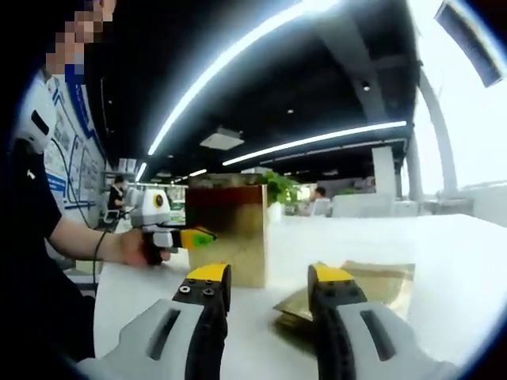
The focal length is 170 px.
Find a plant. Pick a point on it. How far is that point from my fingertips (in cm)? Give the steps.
Where the fingertips would meet: pixel (280, 258), depth: about 12.8 cm
Plant: pixel (282, 188), depth: about 97.4 cm
Ahead = object depth - fingertip depth = 97.4 - 12.8 = 84.6 cm
Right of the fingertips: about 7.9 cm
Down from the fingertips: about -6.6 cm
Straight-line distance = sqrt(ahead^2 + right^2 + down^2) = sqrt(84.6^2 + 7.9^2 + (-6.6)^2) = 85.2 cm
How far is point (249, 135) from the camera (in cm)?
439.5
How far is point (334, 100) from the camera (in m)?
2.85
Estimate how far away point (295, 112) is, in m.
3.37
